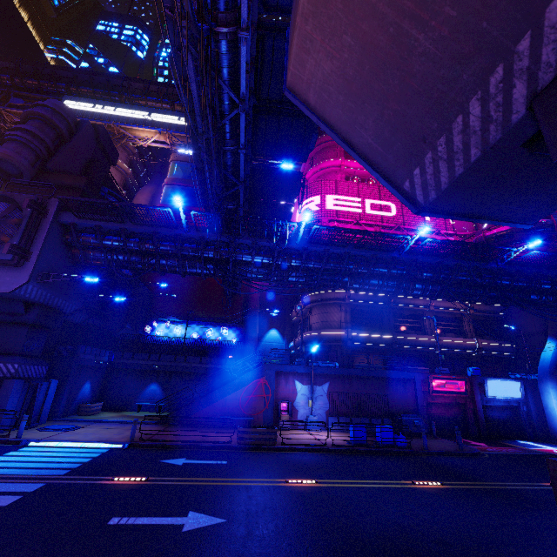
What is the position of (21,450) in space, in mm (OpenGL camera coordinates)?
(-11795, -7884, -12773)

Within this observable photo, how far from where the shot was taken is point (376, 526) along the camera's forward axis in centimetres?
750

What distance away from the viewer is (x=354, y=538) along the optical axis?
6.88 metres

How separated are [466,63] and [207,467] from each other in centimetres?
1476

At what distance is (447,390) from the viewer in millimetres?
23672

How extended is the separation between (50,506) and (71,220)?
1552cm

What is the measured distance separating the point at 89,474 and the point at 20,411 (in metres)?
10.3

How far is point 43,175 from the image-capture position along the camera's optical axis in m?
22.9

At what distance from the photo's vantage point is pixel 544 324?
29578mm

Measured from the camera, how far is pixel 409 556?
246 inches

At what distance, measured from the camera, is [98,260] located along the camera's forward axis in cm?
1925

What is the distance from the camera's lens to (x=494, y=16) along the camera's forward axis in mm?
3916

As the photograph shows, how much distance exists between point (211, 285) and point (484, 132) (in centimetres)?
3581

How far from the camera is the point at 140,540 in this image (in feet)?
20.7

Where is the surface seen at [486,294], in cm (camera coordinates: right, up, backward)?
(1671, -129, -2233)

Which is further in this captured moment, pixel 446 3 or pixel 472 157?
pixel 472 157

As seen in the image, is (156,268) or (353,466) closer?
(353,466)

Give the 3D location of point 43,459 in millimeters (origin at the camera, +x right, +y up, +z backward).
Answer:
(-9794, -7549, -11586)

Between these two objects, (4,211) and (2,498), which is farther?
(4,211)

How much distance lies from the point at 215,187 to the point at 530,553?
51.7ft

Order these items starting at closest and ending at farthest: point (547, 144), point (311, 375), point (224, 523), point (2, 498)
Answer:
1. point (547, 144)
2. point (224, 523)
3. point (2, 498)
4. point (311, 375)

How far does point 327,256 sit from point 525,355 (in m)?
27.7

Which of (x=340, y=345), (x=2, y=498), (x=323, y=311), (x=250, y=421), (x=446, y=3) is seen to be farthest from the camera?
(x=323, y=311)
